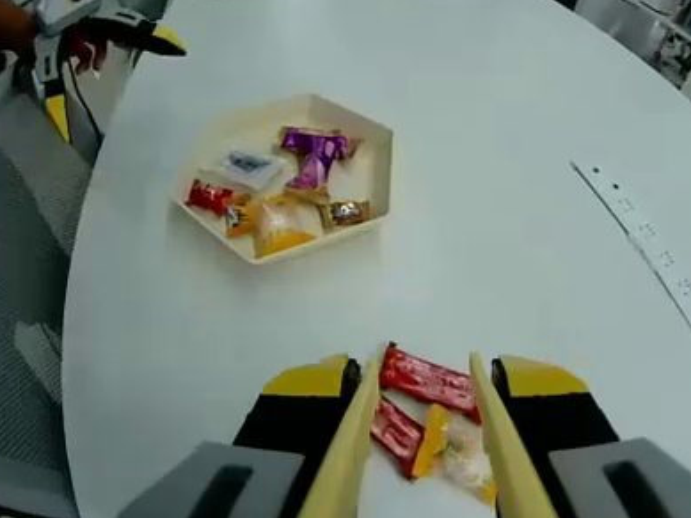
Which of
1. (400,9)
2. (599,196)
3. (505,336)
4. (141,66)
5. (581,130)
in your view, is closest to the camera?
(505,336)

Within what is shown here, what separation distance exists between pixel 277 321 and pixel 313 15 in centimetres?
61.2

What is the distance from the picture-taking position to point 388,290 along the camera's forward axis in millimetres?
296

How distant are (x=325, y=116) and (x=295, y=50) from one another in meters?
0.22

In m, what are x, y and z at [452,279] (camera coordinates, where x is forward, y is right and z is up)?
(0.301, 0.087, -0.018)

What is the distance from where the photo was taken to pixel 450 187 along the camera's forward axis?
0.36 m

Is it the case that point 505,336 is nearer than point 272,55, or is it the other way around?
point 505,336

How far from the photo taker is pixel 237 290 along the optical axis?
11.53 inches

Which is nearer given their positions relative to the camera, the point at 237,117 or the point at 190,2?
the point at 237,117

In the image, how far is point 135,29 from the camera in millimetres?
299

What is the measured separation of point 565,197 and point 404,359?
10.43 inches

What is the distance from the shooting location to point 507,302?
289 mm

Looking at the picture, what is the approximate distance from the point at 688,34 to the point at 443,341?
7.915 feet

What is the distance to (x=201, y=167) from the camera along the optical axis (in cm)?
33.9

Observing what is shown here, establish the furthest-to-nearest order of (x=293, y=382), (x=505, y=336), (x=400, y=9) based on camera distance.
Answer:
1. (x=400, y=9)
2. (x=505, y=336)
3. (x=293, y=382)

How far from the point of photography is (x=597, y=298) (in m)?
0.29

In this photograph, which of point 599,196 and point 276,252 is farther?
point 599,196

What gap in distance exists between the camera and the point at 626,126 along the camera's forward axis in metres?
0.46

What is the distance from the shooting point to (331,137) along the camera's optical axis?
0.36m

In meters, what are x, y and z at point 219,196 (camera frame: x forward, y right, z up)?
(0.324, -0.116, 0.053)

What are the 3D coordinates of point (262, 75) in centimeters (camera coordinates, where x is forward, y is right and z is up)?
(47.4, -12.8, 24.9)

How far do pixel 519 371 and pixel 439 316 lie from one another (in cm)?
19.2

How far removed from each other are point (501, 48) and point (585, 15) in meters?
2.35
